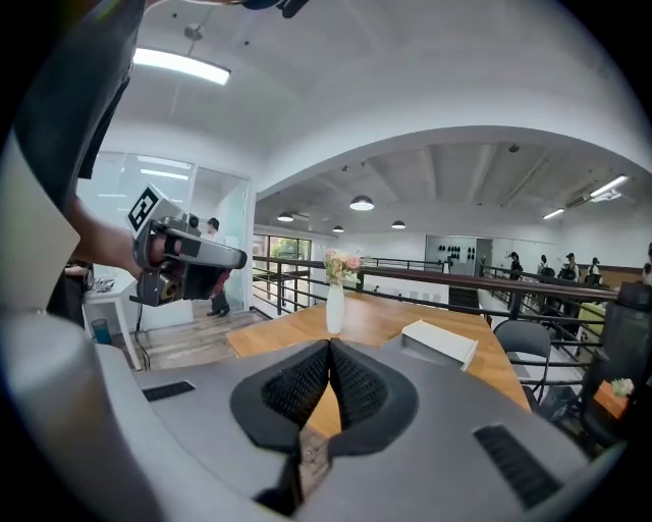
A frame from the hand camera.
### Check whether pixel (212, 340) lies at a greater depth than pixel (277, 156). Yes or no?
no

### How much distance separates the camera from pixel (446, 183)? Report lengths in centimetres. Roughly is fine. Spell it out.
four hundred twenty-seven centimetres

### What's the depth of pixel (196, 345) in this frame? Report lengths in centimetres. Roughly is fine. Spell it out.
one hundred sixty-two centimetres

